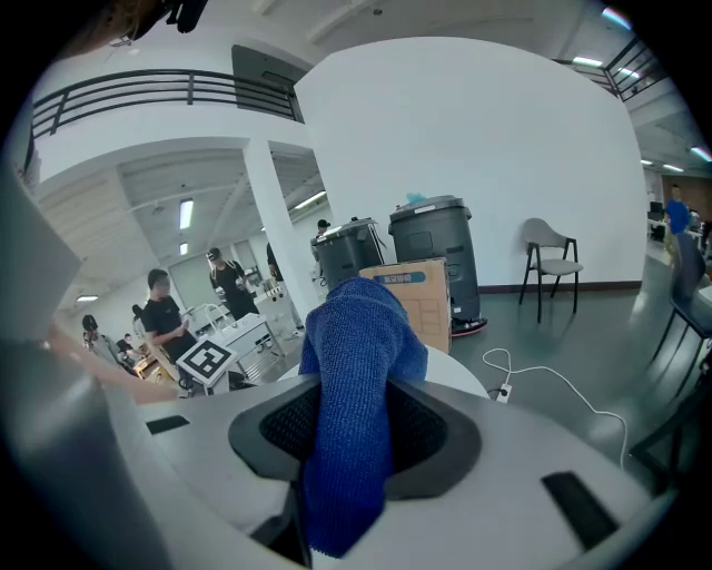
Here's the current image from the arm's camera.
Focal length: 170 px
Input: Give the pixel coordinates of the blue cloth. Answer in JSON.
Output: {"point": [356, 357]}
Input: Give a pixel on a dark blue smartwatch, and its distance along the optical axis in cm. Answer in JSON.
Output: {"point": null, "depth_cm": null}
